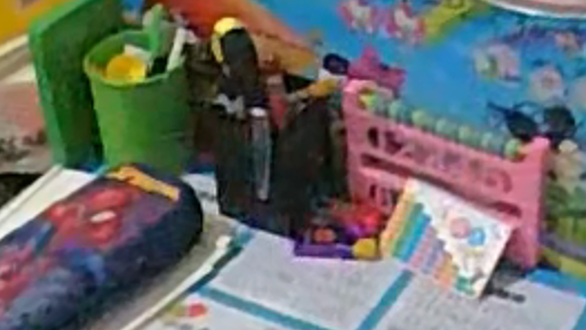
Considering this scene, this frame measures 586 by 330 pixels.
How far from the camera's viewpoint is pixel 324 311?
941mm

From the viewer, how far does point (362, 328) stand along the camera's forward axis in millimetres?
924

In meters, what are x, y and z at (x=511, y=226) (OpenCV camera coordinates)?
(0.166, 0.047, 0.962)

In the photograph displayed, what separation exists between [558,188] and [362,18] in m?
0.190

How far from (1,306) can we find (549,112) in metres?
0.409

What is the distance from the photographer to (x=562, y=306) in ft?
3.065

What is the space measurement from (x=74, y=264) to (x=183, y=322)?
9.0cm

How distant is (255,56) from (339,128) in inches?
3.48

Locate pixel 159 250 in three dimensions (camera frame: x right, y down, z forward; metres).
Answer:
(-0.100, 0.064, 0.956)

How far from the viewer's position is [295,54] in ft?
3.235

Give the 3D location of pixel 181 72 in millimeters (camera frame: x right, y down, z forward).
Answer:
(-89, -74, 1024)

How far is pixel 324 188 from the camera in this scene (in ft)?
3.342

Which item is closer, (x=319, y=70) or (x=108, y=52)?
(x=319, y=70)

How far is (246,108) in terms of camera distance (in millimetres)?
978

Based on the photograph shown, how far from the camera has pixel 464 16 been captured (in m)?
0.891

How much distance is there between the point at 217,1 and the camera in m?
1.013

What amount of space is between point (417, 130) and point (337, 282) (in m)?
0.130

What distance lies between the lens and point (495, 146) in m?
0.930

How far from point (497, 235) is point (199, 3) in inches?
11.84

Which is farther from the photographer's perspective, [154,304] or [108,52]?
[108,52]
